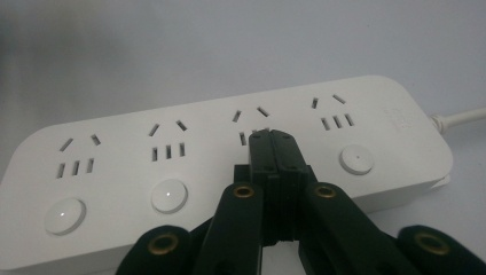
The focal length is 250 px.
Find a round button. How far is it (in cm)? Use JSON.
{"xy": [169, 191], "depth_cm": 10.5}
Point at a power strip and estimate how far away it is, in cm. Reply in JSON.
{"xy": [110, 177], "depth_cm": 11.1}
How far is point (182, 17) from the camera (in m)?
0.237
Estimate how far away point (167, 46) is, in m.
0.213
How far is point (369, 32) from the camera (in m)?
0.220
